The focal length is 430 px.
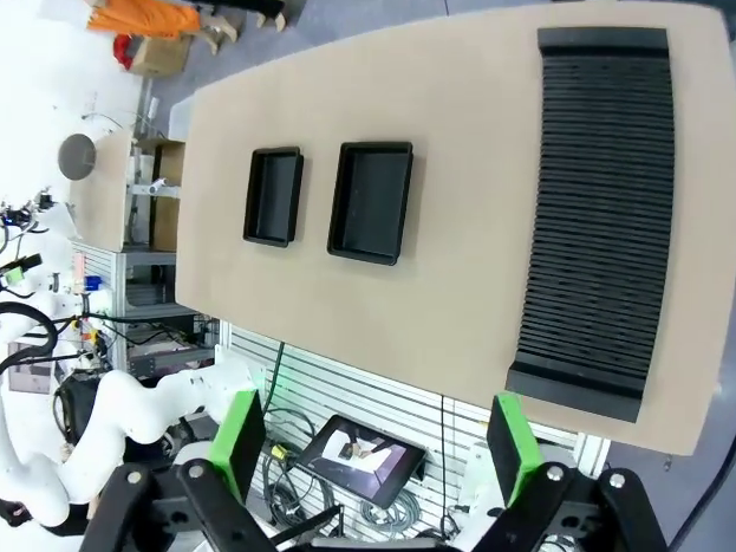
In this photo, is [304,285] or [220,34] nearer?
[304,285]

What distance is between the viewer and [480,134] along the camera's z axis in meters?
0.573

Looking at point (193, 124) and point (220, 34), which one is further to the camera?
point (220, 34)

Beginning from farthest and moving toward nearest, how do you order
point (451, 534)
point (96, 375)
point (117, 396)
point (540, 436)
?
point (96, 375)
point (117, 396)
point (451, 534)
point (540, 436)

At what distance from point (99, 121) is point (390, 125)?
10.972 feet

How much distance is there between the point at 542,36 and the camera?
45.9 centimetres

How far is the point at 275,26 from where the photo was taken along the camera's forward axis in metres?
2.108

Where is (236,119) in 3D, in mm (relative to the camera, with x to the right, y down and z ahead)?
(-307, -366, 914)

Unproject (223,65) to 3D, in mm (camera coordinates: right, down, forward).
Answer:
(-945, -1384, 2433)

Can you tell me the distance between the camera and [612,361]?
45.1 centimetres

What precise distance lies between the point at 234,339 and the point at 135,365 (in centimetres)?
116.5

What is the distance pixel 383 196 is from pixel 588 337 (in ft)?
1.249

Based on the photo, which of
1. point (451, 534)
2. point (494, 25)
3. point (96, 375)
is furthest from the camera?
point (96, 375)

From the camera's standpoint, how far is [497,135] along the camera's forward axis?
0.557 metres

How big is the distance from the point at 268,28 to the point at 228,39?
1.481 ft

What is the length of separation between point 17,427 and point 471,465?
3.218 meters

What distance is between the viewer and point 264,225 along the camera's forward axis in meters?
0.857

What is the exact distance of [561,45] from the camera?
44.8 cm

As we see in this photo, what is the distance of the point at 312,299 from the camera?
2.551ft

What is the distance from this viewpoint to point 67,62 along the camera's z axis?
8.181 ft

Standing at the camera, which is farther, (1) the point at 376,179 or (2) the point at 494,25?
(1) the point at 376,179

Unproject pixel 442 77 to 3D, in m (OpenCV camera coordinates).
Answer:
(0.115, -0.310, 0.603)

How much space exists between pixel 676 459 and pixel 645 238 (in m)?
1.167
